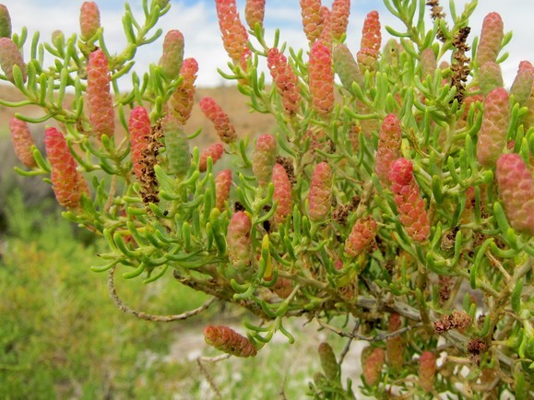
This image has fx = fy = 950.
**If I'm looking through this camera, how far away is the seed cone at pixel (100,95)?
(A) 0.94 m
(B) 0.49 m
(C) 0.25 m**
(C) 0.25 m

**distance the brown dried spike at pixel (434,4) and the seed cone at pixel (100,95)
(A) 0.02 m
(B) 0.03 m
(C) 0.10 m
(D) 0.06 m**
(C) 0.10 m

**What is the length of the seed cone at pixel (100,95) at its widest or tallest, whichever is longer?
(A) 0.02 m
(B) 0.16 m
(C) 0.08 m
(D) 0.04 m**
(A) 0.02 m

